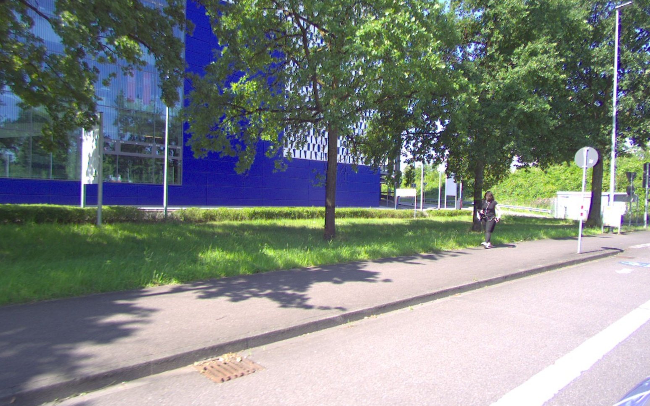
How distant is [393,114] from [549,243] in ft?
29.8

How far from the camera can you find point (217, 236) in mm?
12369

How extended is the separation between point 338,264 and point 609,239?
42.1ft

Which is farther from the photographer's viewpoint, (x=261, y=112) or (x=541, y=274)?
(x=261, y=112)

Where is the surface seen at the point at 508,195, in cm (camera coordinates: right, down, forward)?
(2747, -113, 6541)

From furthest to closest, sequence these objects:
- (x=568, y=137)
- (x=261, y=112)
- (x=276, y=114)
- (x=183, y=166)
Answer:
(x=183, y=166), (x=568, y=137), (x=261, y=112), (x=276, y=114)

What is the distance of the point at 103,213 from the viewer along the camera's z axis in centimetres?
1538

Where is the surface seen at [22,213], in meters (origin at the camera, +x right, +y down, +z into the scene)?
(-10.21, 0.34, 13.30)

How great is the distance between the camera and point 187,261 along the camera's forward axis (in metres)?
7.60

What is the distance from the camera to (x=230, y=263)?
7367 millimetres

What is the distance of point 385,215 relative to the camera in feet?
89.5

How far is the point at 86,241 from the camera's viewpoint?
1129 centimetres

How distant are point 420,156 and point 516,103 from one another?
25.3 ft

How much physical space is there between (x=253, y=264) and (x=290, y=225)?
1101 centimetres

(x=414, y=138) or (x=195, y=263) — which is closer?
(x=195, y=263)

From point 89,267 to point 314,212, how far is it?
56.0 ft

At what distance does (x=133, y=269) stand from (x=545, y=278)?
25.2 feet

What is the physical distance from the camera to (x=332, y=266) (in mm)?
8150

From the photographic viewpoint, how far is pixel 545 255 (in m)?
11.4

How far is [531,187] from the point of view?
62676 mm

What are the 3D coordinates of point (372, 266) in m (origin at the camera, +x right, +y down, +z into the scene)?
(0.92, 1.22, 8.41)

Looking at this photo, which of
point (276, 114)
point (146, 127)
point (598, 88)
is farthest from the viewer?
point (146, 127)

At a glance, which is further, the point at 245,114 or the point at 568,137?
the point at 568,137
